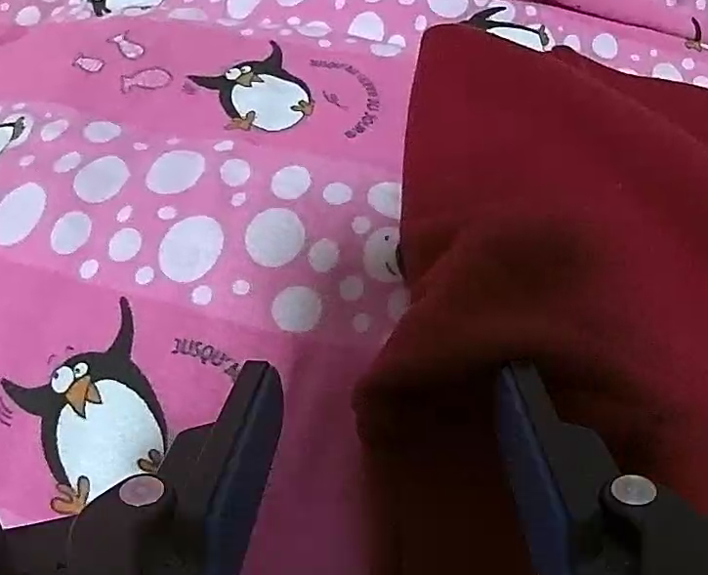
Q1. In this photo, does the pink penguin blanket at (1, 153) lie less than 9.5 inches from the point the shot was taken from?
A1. Yes

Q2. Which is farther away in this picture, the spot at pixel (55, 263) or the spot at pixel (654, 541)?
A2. The spot at pixel (55, 263)

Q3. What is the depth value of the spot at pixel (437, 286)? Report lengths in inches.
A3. 5.3 inches

